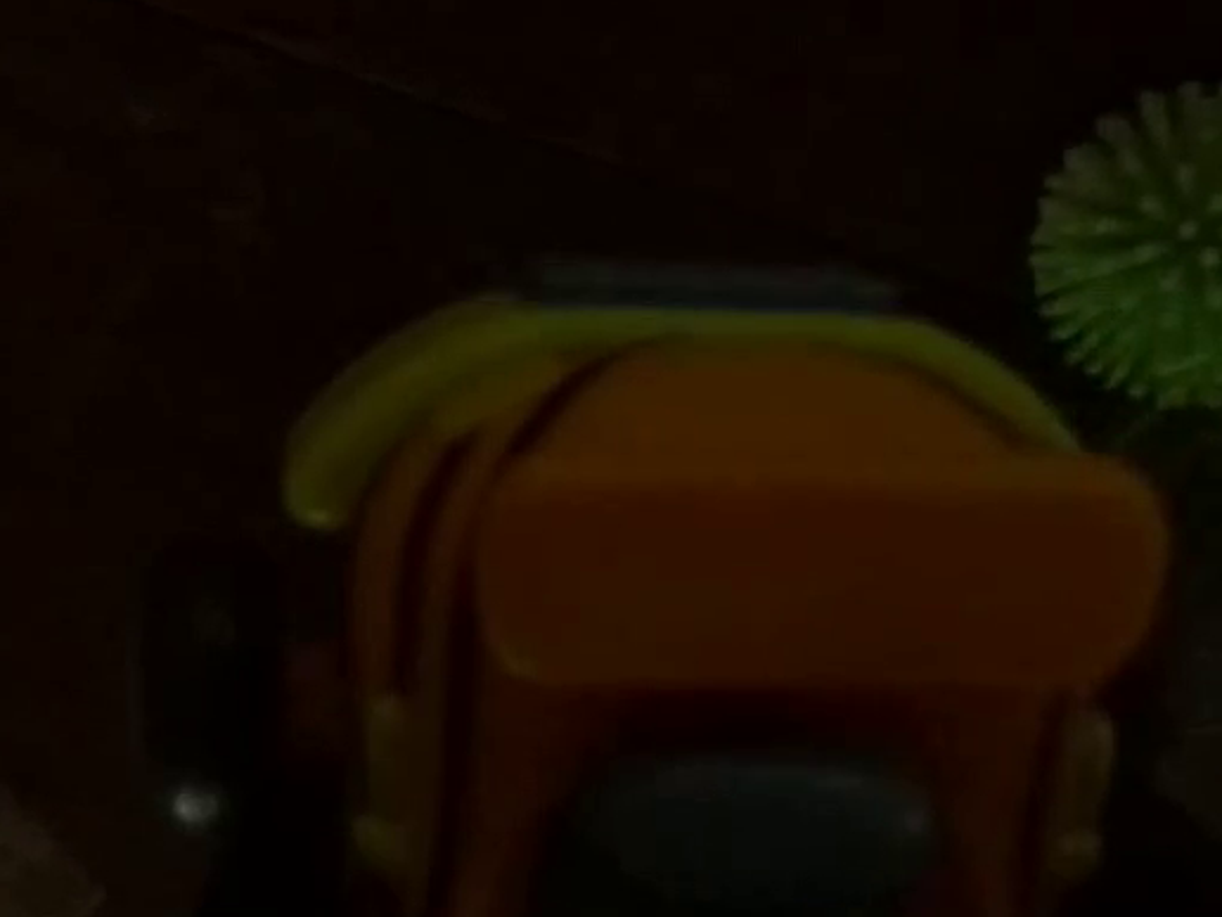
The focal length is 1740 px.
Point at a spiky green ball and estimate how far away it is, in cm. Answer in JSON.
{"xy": [1211, 214], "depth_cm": 20.6}
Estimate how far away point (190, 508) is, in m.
0.240
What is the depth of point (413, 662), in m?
0.131
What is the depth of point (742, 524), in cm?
11.8
